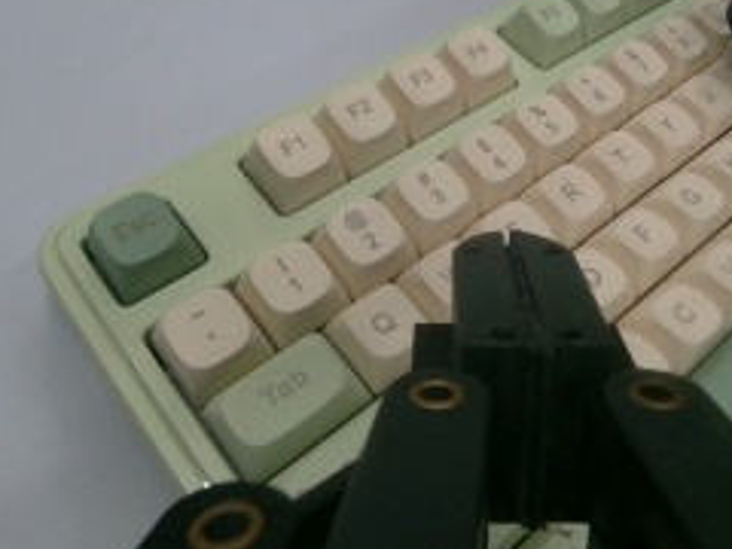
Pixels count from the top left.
[request] Quick sanity check: the spot at pixel <541, 144> more than 9.9 cm out from the camera?
[reply] yes
[request] Quick sanity check: the spot at pixel <324, 181> more than 26 cm out from the camera?
[reply] no
[request] Quick sanity check: the spot at pixel <208, 175> more than 8 cm out from the camera?
[reply] yes
[request] Quick sanity check: the spot at pixel <672, 285> more than 6 cm out from the camera?
[reply] yes
